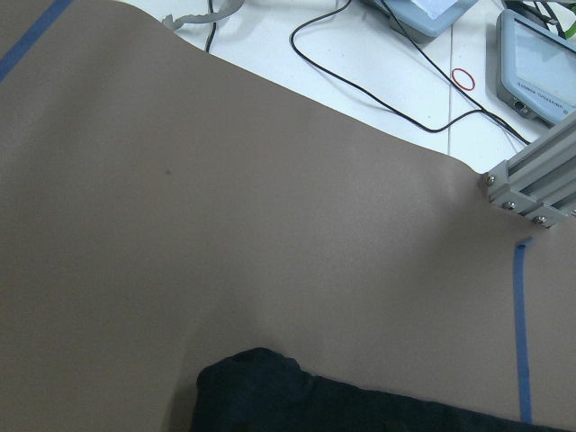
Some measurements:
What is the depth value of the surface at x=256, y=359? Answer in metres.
0.223 m.

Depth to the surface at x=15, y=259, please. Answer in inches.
8.6 in.

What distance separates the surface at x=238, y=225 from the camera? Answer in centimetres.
27.1 cm.

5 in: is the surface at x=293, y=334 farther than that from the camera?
Yes.

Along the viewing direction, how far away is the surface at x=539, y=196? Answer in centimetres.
33.6 cm.

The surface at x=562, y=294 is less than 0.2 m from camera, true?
No.

